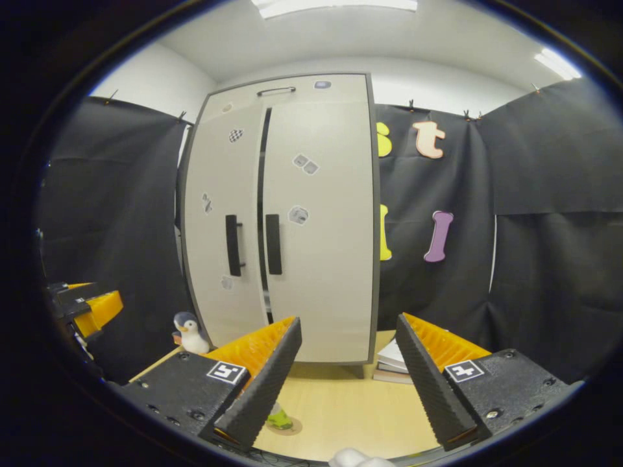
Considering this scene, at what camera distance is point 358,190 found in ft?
1.489

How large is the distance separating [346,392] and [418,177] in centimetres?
114.0

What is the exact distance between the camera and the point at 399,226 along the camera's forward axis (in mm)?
975

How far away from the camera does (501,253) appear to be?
2.539 ft

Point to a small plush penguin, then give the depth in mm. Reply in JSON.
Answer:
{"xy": [189, 332], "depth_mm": 644}

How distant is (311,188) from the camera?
1.533 feet

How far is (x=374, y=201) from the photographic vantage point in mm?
453

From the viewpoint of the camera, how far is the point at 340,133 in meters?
0.446

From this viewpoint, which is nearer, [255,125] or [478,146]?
[255,125]

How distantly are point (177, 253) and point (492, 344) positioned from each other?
77.00 inches

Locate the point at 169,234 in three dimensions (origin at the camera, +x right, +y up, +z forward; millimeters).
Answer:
(-801, 0, 957)

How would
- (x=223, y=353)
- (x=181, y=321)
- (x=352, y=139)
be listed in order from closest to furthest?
(x=223, y=353)
(x=352, y=139)
(x=181, y=321)

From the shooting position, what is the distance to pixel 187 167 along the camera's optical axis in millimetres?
529

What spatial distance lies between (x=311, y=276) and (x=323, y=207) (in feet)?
0.619

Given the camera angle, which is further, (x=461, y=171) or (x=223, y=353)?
(x=461, y=171)

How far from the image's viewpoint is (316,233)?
476 millimetres

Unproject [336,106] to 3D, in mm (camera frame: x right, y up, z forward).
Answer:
(49, 373, 442)

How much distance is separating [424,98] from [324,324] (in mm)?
1452

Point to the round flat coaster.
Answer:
(287, 426)
